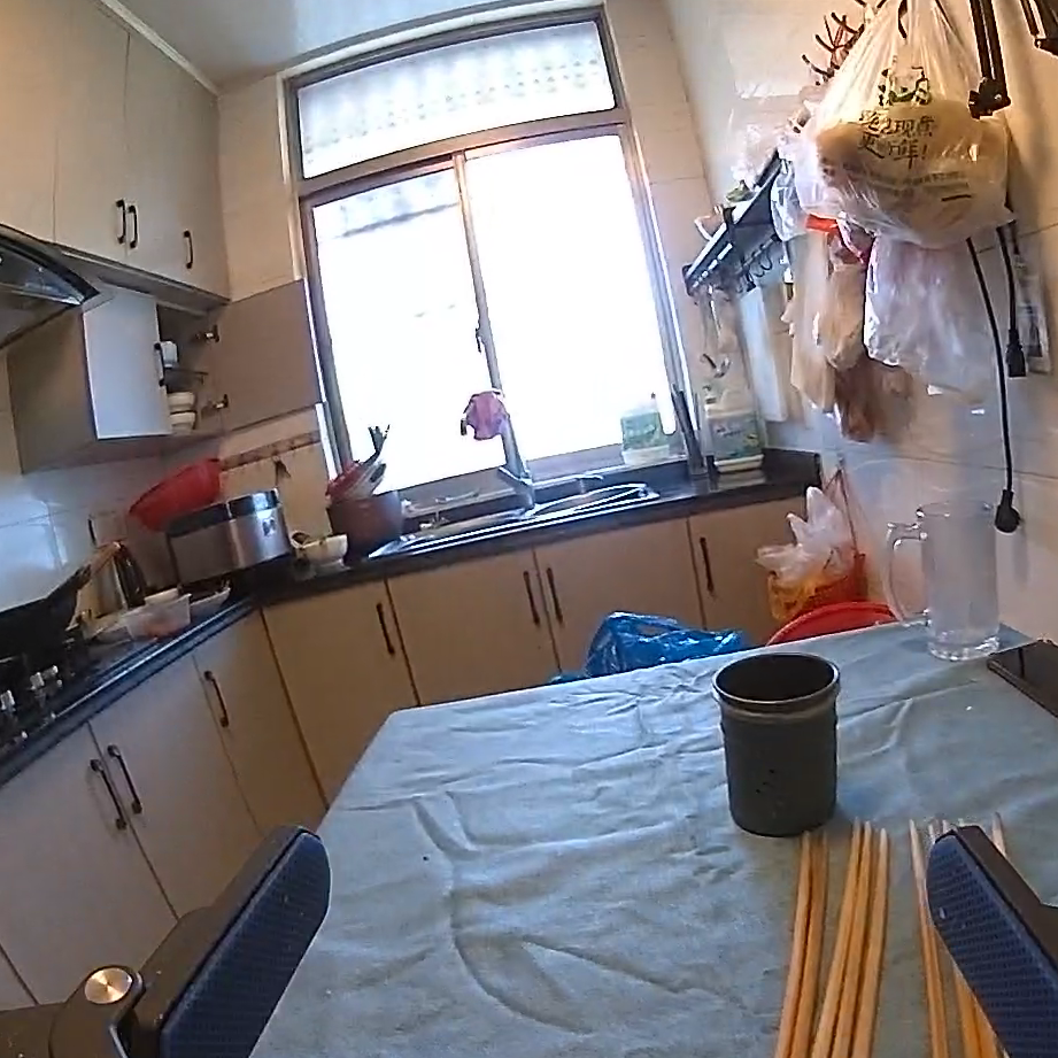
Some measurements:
If the dark round holder cup were knocked straight sideways toward the farther of the photo's left and right edges, which edge would it head for, right or left?
Answer:
left
If a marble started at the dark round holder cup and rolled straight toward the right edge of the photo, would it cross the photo's centre line?
Answer:
no
